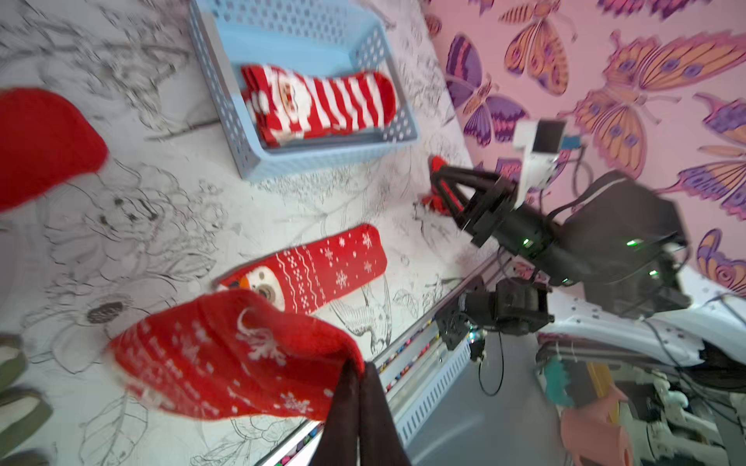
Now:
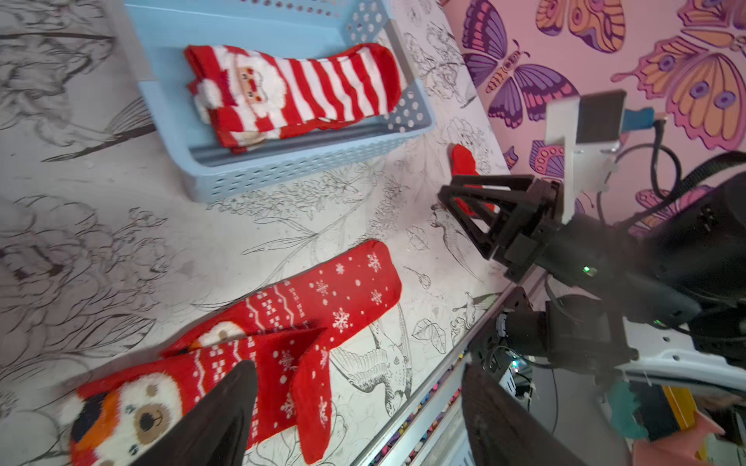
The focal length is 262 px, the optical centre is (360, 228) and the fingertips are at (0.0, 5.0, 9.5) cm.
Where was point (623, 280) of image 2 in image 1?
[548, 250]
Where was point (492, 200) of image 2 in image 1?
[470, 185]
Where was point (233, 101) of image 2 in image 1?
[275, 108]
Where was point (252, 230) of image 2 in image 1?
[280, 205]
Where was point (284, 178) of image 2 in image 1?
[306, 168]
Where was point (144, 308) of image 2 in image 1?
[208, 252]
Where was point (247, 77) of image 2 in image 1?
[285, 90]
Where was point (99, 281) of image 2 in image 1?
[180, 228]
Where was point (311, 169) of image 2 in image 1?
[326, 163]
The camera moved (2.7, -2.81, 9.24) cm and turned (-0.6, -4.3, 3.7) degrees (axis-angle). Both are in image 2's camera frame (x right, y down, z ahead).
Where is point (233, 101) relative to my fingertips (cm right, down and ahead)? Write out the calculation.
In image 1: (275, 108)
Lens distortion: small
With the camera's turn undone = (275, 108) rotated by (0.6, 4.3, -3.7) degrees = (288, 112)
Parallax in x = 288 - 233 = 55 px
Pixels from centre = 288 - 360 = -72 px
Depth = (focal length * move right - pixels from centre * move ahead) / parallax = (262 * 2.7 - (-72) * 9.24) / 55 = (707.4 - (-665.28)) / 55 = 1372.68 / 55 = 25.0 cm
Right of the camera: about -12.0 cm
Down from the camera: about -11.3 cm
Offset = (right, down, depth) - fingertips = (-12.0, -11.3, 25.0) - (0.0, 5.0, 9.5) = (-12.0, -16.3, 15.5) cm
If I closed now, would that point be between the fingertips? no
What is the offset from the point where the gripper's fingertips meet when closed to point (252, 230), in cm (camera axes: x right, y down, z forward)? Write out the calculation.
In image 1: (280, 205)
Lens distortion: small
With the camera's turn undone = (280, 205) rotated by (0.6, 4.3, -3.7) degrees = (300, 207)
Parallax in x = 300 - 252 = 48 px
Pixels from centre = 300 - 360 = -60 px
Depth = (focal length * move right - pixels from centre * move ahead) / parallax = (262 * 2.7 - (-60) * 9.24) / 48 = (707.4 - (-554.4)) / 48 = 1261.8 / 48 = 26.3 cm
Right of the camera = (x - centre x) * depth / focal length = (252 - 360) * 26.3 / 262 = -10.8 cm
Down from the camera = (y - centre y) * depth / focal length = (230 - 228) * 26.3 / 262 = 0.2 cm
Offset = (right, down, depth) - fingertips = (-10.8, 0.2, 26.3) - (0.0, 5.0, 9.5) = (-10.8, -4.8, 16.8) cm
If I closed now, would that point be between the fingertips? no
